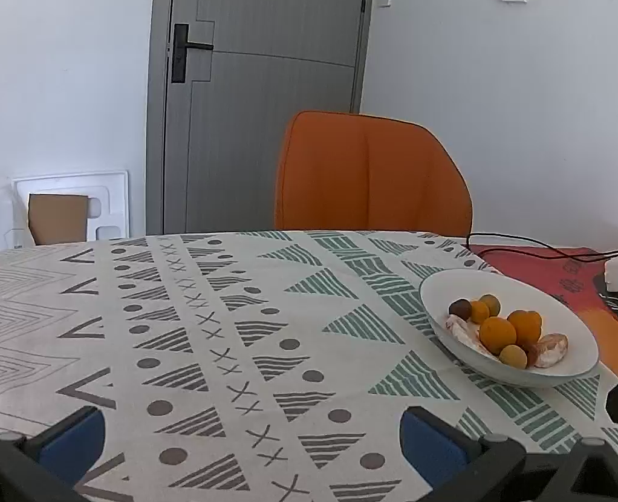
Does point (x=482, y=44) lie farther from the camera than point (x=441, y=61)? Return a boolean.
Answer: False
Which one is closer up, point (x=595, y=197) or point (x=243, y=79)?
Answer: Point (x=595, y=197)
Work out how far point (x=346, y=59) is from the camera's viewpoint. (Unit: metres)
Answer: Roughly 1.81 meters
